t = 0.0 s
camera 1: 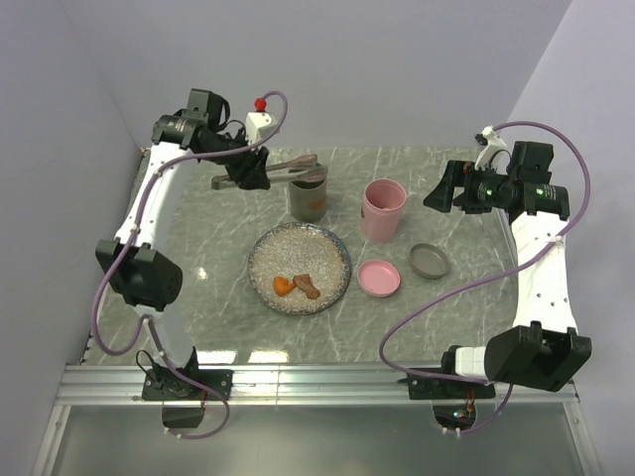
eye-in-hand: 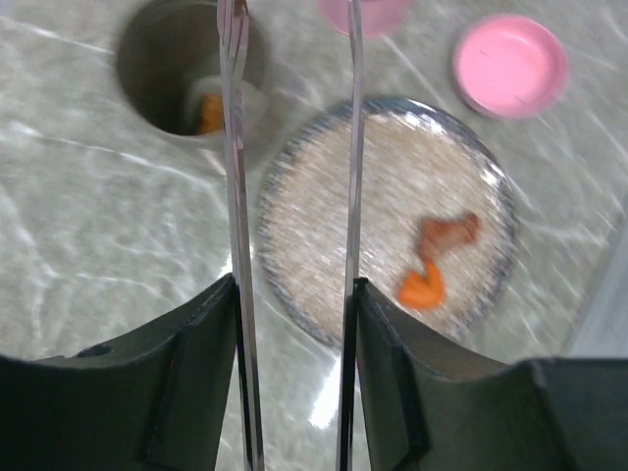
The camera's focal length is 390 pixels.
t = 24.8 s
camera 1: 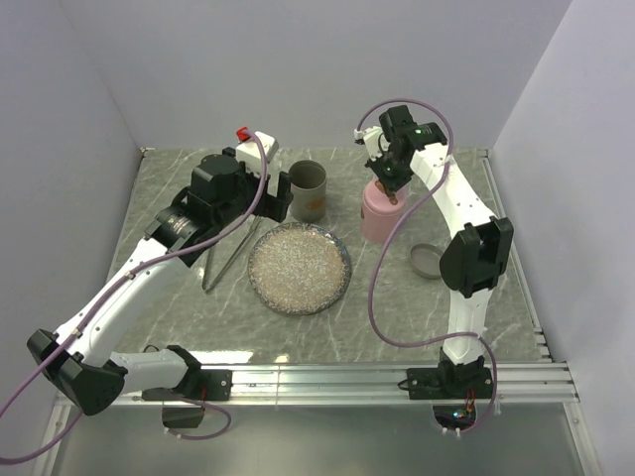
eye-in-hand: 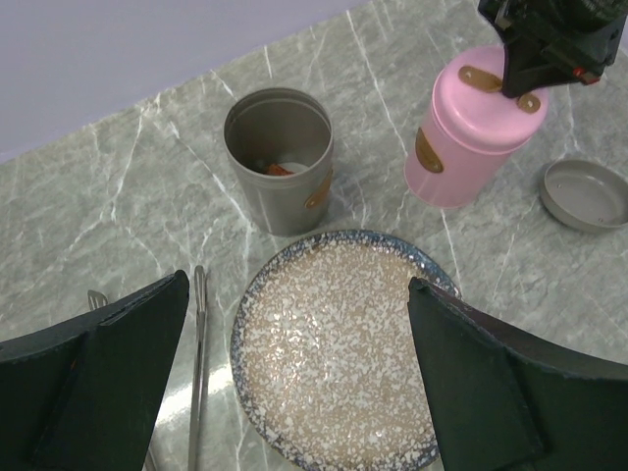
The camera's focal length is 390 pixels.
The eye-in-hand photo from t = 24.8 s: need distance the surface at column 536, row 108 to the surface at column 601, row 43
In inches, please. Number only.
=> 4.0
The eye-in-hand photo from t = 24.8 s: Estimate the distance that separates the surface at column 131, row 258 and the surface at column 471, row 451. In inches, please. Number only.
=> 18.7
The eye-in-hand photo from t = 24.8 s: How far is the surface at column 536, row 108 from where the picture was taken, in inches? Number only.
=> 13.9
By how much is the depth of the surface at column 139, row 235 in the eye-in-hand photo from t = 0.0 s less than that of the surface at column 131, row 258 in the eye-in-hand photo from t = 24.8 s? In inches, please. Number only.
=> 3.4
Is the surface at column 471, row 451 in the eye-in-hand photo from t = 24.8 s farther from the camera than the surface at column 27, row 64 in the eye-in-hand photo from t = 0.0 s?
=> Nope
